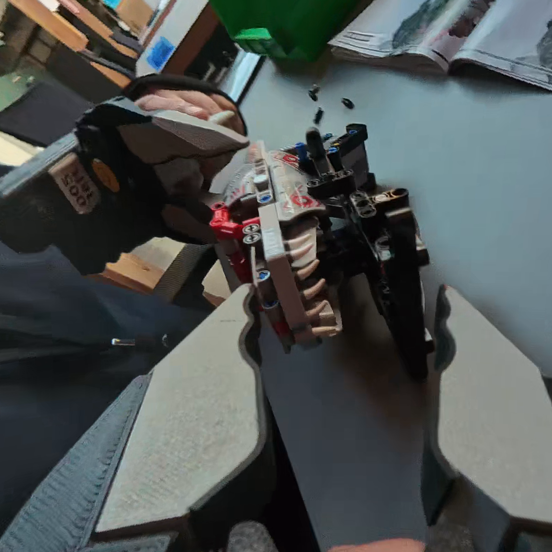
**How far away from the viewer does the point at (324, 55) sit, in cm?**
47.5 cm.

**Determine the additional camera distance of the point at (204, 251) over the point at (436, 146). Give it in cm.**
32.0 cm.

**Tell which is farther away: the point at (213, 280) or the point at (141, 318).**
The point at (213, 280).

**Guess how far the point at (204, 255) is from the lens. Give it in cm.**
56.1 cm.

